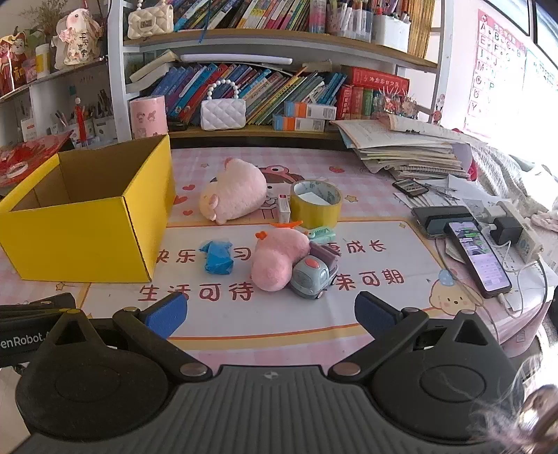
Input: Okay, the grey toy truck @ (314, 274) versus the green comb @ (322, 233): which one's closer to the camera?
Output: the grey toy truck
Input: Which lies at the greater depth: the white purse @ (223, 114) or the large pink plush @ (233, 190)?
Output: the white purse
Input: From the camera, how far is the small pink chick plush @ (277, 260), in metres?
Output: 0.272 metres
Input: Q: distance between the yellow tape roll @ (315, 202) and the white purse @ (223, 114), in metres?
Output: 0.416 metres
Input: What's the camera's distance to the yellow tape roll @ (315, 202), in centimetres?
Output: 40.9 centimetres
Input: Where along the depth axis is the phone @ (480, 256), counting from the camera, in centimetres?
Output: 32.3 centimetres
